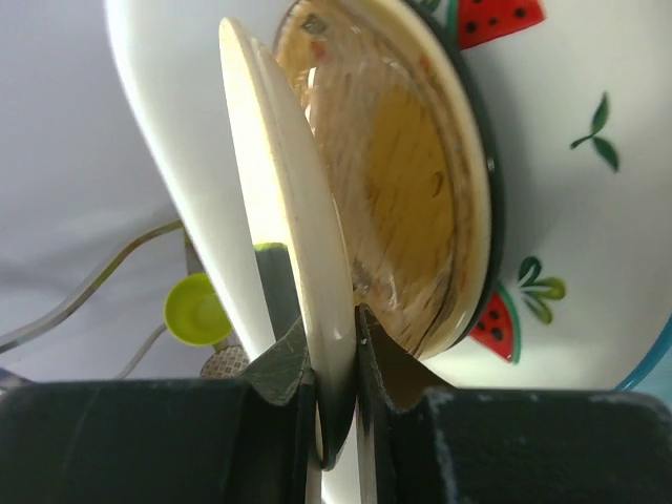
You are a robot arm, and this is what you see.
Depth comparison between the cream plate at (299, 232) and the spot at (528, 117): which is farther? the spot at (528, 117)
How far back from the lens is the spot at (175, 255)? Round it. ~69 cm
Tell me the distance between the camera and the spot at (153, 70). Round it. ~22 cm
